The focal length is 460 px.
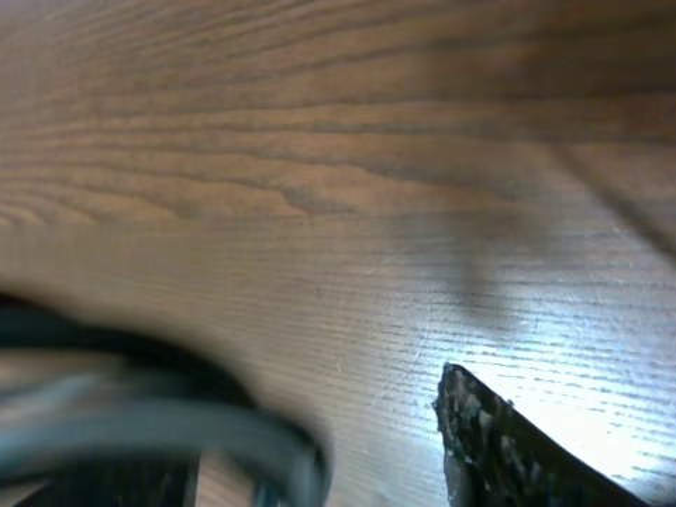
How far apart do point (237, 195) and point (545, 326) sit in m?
0.150

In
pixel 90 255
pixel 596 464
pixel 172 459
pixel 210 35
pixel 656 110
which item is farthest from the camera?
pixel 90 255

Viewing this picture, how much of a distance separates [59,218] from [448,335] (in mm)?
296

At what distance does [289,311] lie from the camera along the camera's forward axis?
0.225m

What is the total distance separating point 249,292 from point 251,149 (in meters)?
0.073

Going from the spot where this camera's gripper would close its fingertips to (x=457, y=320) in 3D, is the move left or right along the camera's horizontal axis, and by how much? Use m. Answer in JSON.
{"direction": "right", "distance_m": 0.052}

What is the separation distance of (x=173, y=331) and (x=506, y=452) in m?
0.249

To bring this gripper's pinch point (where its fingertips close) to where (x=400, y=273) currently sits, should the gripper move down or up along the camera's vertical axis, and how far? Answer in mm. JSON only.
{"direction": "up", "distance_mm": 26}

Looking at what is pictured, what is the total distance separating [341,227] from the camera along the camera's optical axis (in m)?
0.200

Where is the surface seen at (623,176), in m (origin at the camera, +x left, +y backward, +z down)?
(-0.087, -0.144, -0.023)

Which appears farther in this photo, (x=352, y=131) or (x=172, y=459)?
(x=352, y=131)

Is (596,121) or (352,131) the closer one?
(596,121)

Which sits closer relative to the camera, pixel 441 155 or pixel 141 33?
pixel 441 155

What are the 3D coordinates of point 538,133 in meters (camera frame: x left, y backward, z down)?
(-0.066, -0.154, -0.040)

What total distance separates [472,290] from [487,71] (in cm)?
7.8

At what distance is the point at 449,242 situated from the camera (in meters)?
0.176

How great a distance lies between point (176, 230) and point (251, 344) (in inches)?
3.12

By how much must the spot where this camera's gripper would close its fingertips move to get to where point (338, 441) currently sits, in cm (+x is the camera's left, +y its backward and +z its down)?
(-0.6, -13.0, 5.8)

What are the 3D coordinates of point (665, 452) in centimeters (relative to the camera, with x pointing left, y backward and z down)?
(-10.5, -15.2, 6.4)

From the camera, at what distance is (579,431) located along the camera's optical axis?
16.5 centimetres

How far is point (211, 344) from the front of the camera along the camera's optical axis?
261 mm

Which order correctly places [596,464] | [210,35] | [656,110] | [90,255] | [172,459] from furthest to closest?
[90,255]
[210,35]
[596,464]
[656,110]
[172,459]

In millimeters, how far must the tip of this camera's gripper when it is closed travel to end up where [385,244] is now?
106

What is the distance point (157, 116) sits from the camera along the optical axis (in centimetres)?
25.0

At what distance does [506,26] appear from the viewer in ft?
0.500

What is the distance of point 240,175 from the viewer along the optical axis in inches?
8.87

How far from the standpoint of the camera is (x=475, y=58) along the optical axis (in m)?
0.159
